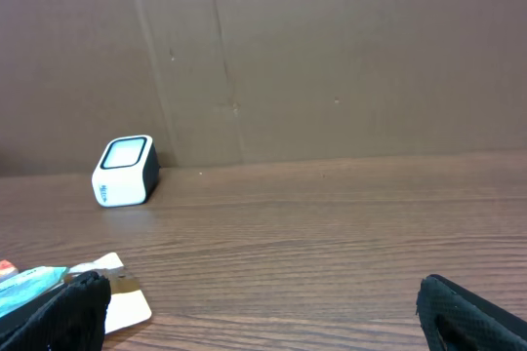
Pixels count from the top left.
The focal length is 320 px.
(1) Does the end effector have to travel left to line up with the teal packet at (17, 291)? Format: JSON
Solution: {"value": true}
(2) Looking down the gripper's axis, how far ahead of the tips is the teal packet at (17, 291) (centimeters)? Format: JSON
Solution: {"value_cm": 16.2}
